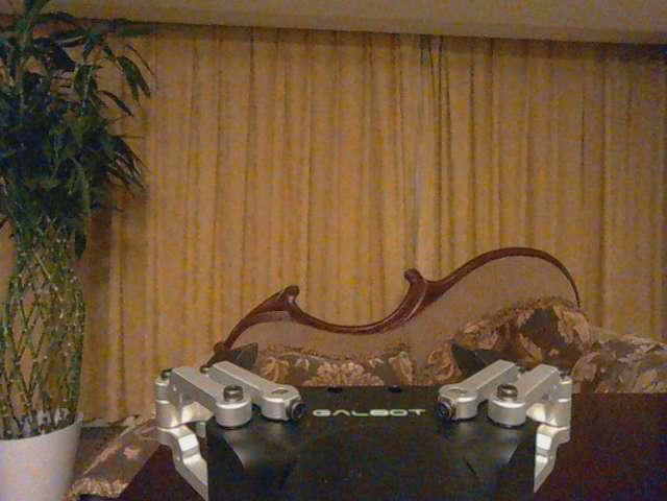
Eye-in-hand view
<question>What's the extra depth of the spot at pixel column 181, row 206 beyond the spot at pixel column 283, row 291?</question>
<answer>1.6 feet.</answer>
<question>What's the extra depth of the spot at pixel column 138, row 288 beyond the spot at pixel column 161, row 473?</question>
<answer>6.1 feet.</answer>
<question>How far does the camera sit from the spot at pixel column 225, row 315?</question>
<answer>The camera is 7.9 feet from the spot at pixel column 225, row 315.</answer>
